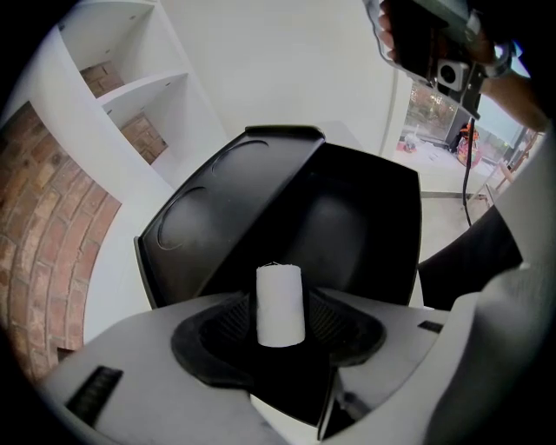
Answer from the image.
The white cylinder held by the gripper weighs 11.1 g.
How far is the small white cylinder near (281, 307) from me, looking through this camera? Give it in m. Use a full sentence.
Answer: From the look of it, the small white cylinder near (281, 307) is 0.076 m from the camera.
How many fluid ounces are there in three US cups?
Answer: Three US cups hold 24 US fluid ounces.
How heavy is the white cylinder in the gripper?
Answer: 11.1 g
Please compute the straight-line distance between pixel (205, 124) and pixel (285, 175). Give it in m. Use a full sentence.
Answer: A string stretched from pixel (205, 124) to pixel (285, 175) would measure 0.406 m.
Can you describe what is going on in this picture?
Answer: A gripper holds a small white cylinder in front of a black container with two compartments. Around it are white walls and shelves with exposed brick, and at the upper right a hand holds another device near a bright opening.
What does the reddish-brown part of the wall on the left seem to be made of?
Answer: Brick and mortar
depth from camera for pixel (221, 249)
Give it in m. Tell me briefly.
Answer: Pixel (221, 249) appears at a camera distance of 0.094 m.
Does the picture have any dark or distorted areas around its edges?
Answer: Yes, it has a wide fisheye look with dark, rounded corners.
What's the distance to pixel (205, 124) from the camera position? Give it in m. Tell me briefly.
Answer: Measured from the camera, pixel (205, 124) is 0.321 m away.
